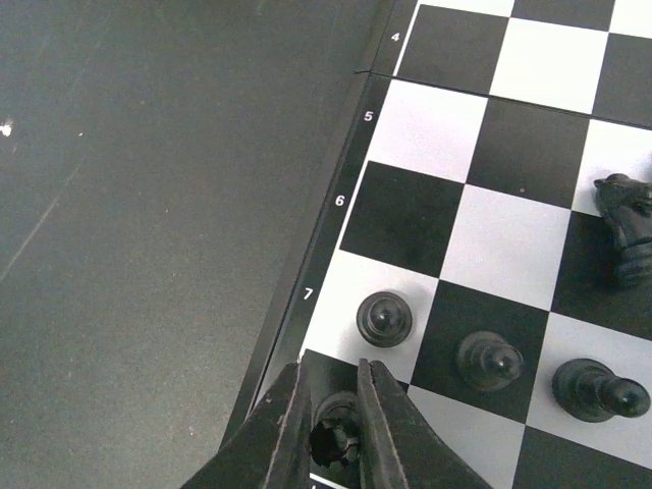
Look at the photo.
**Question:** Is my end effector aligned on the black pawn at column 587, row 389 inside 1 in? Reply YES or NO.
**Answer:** NO.

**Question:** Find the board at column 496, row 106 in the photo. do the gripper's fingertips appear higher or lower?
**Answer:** Lower.

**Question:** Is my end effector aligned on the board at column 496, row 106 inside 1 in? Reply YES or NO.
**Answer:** NO.

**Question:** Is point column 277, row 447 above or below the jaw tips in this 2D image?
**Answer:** Below.

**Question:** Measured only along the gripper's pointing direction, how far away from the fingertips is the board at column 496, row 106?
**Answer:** 6.6 cm.

